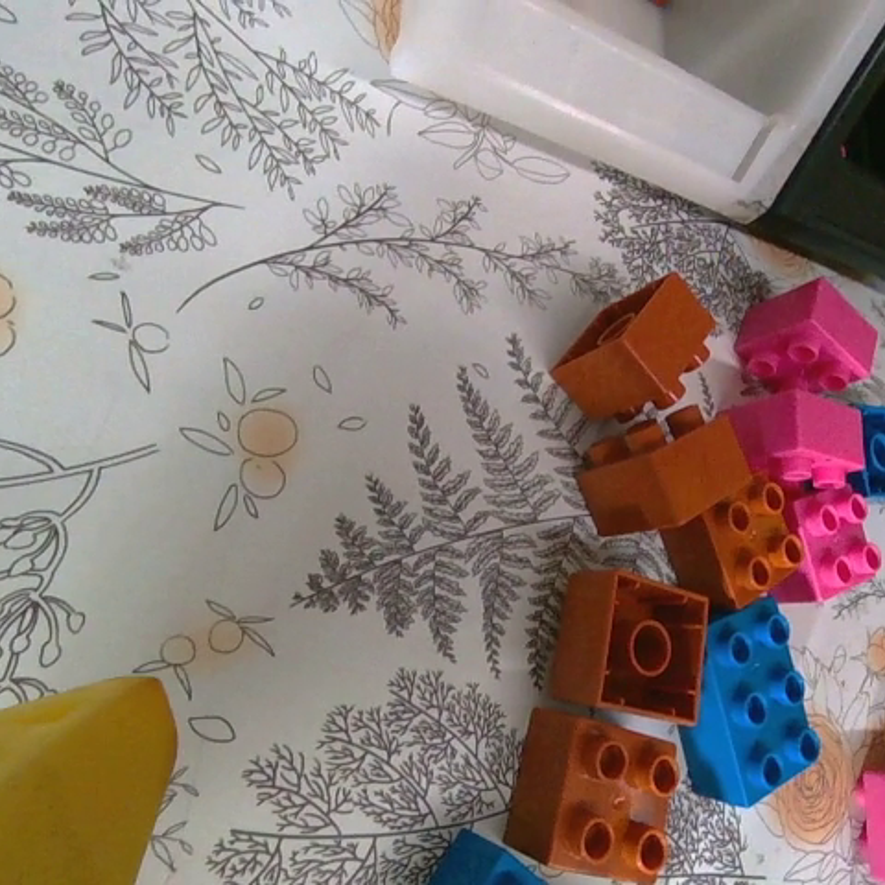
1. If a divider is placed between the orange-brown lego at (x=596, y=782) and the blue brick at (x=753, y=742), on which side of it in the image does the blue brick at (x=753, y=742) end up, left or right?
Right.
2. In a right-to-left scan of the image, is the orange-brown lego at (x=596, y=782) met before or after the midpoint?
Before.
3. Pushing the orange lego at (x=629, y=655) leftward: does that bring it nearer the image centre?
Yes.
